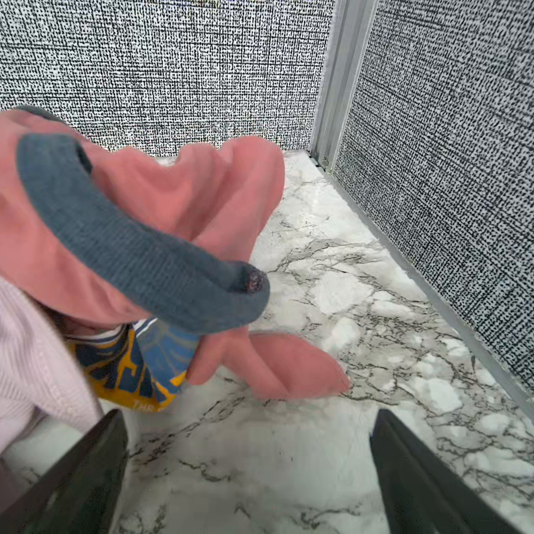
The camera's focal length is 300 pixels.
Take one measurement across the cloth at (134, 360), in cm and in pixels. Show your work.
Real size: about 5.5 cm
Opposite edges: (72, 335), (183, 380)
Size in the image = sqrt((183 - 72)^2 + (380 - 335)^2) = 120 px
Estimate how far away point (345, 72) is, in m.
0.422
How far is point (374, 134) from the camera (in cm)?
39.9
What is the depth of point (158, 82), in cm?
39.2
